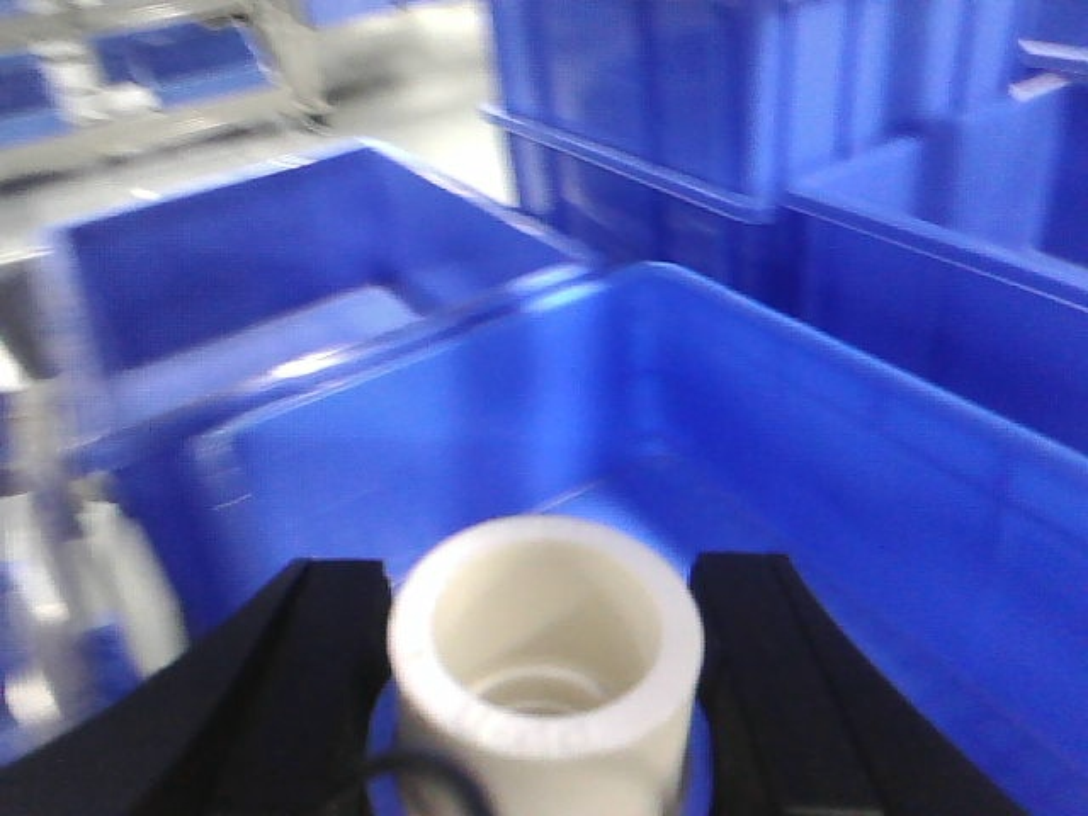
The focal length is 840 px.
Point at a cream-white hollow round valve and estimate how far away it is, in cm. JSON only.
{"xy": [548, 655], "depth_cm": 12.0}
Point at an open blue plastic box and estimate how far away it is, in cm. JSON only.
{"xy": [852, 459], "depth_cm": 46.8}
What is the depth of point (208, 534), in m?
0.482
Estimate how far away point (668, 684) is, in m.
0.094
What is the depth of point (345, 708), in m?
0.087
